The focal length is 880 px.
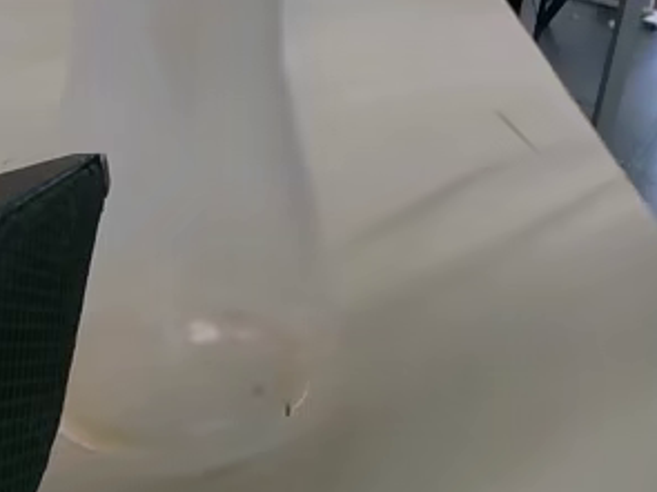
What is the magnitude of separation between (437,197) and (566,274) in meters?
0.062

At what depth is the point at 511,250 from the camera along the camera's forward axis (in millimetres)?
317

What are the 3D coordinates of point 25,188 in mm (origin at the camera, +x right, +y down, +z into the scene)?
(-28, -5, 82)

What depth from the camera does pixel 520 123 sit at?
0.413m

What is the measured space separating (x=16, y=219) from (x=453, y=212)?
0.891 ft

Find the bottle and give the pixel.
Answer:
(177, 176)

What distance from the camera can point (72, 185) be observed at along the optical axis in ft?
0.294

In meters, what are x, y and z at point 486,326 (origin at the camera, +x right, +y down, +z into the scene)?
(0.049, 0.024, 0.278)

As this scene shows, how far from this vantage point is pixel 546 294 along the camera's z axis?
0.971 ft

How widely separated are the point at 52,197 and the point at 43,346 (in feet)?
0.045

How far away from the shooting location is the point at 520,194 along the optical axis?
0.354m

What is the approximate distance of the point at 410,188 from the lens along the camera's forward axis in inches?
13.78

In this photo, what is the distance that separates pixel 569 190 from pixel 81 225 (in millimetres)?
296

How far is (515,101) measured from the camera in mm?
434

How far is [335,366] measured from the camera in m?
0.251
